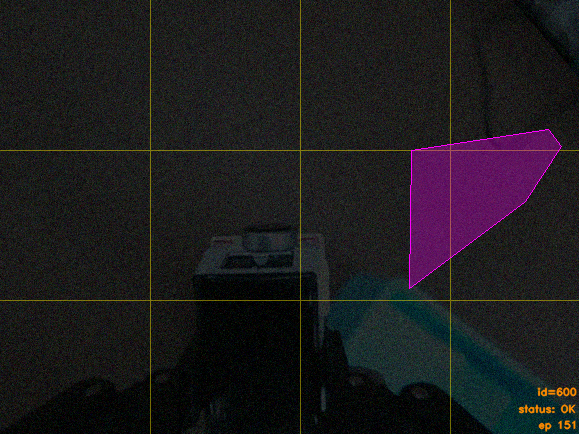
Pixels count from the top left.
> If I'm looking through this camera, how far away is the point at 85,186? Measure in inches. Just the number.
13
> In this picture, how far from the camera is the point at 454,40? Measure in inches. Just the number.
14
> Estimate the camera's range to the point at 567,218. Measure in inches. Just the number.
15
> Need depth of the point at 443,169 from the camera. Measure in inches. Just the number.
14
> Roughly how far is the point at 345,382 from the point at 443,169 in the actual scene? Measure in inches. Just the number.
12
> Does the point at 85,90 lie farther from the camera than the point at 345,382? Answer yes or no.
Yes.
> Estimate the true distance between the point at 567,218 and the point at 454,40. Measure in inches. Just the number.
9
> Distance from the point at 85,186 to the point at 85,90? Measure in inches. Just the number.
3
